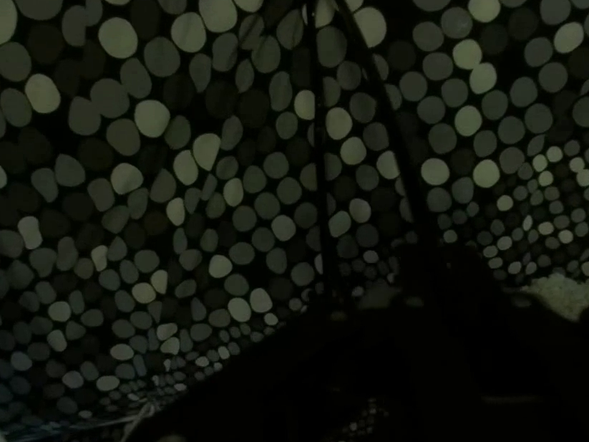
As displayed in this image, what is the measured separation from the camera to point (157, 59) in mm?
417

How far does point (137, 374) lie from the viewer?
535 mm

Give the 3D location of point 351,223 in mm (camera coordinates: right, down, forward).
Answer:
(49, 2, 442)

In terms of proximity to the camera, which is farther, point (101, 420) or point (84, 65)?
point (101, 420)

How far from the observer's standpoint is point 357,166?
0.424m

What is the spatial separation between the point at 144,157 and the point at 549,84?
0.326 m

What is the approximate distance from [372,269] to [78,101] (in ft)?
0.911

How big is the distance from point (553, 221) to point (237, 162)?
10.51 inches

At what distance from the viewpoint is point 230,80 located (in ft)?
1.365

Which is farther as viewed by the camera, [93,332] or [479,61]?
[93,332]

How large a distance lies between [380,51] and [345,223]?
14.1 centimetres

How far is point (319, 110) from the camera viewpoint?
1.358 ft

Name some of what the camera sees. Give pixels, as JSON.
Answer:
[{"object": "hanger", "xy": [393, 131]}]

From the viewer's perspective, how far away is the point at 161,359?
52.1 centimetres

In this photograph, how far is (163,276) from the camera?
0.479 metres

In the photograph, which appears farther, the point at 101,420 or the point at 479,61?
the point at 101,420

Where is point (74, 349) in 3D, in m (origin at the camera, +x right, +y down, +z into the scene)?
(-0.211, 0.124, 0.525)

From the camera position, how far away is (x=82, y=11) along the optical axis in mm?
412
